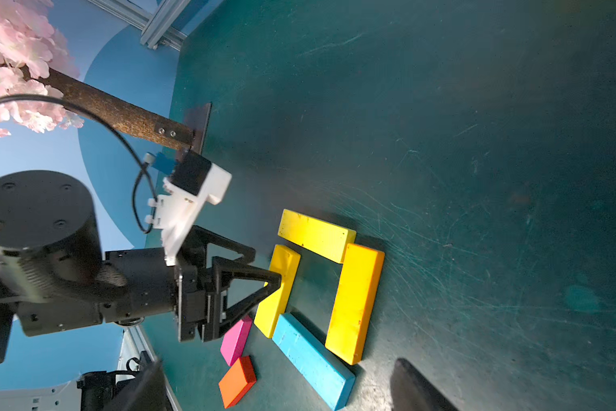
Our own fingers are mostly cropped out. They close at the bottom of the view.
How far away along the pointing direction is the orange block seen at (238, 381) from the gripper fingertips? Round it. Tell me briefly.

Estimated 15cm.

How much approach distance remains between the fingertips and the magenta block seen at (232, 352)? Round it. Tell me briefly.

18cm from the fingertips.

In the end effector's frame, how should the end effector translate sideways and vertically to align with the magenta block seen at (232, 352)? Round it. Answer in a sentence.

Move 5cm to the left and 19cm down.

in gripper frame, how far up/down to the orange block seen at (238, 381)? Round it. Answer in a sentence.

You'd move 21cm down.

